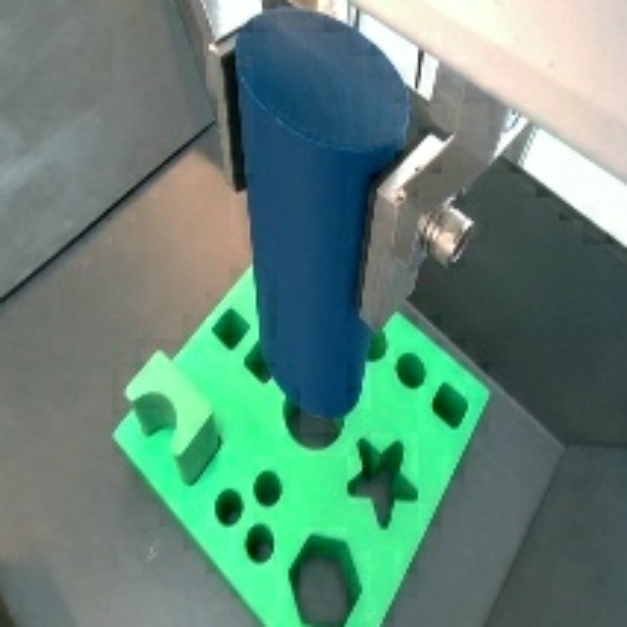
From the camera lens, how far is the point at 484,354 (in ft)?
1.54

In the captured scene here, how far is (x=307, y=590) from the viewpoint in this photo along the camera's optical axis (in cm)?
37.6

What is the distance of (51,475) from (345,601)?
272 millimetres

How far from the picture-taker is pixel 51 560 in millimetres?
372

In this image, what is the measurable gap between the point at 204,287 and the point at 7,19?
0.972 ft

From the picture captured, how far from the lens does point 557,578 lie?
1.200 feet

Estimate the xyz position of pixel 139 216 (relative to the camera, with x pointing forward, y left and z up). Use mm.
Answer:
(531, 205, 86)

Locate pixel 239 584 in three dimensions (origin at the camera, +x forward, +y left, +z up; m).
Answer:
(0.331, 0.054, -0.148)

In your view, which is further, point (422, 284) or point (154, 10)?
point (154, 10)

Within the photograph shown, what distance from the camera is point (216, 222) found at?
1.759 ft

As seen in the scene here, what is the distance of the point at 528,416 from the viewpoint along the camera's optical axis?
459 millimetres

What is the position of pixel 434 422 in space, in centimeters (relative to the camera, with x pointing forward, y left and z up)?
(39.5, -10.2, -7.0)

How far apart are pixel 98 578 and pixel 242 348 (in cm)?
18.6

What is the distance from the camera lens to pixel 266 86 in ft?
0.38

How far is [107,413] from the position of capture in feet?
1.41

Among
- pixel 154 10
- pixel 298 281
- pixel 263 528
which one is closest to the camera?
pixel 298 281

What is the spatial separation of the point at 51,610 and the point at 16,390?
0.17 m

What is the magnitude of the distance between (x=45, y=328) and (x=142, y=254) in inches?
4.54

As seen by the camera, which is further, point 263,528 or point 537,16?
point 263,528

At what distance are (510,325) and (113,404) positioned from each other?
38.4cm

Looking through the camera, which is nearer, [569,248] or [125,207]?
[569,248]

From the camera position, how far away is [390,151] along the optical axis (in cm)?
11.2

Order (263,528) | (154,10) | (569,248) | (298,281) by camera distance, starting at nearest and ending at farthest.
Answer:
(298,281)
(263,528)
(569,248)
(154,10)
